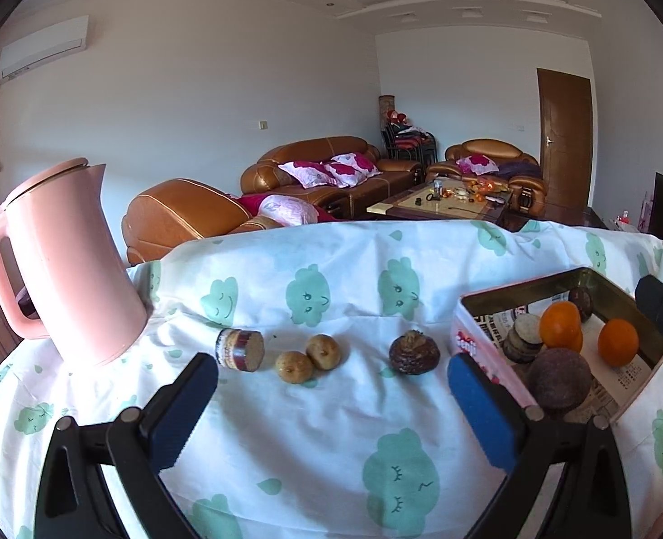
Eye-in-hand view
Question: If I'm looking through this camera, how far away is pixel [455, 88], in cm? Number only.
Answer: 325.2

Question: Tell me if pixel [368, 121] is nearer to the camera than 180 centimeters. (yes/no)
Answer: no

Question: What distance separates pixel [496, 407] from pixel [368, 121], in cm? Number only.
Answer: 447.0

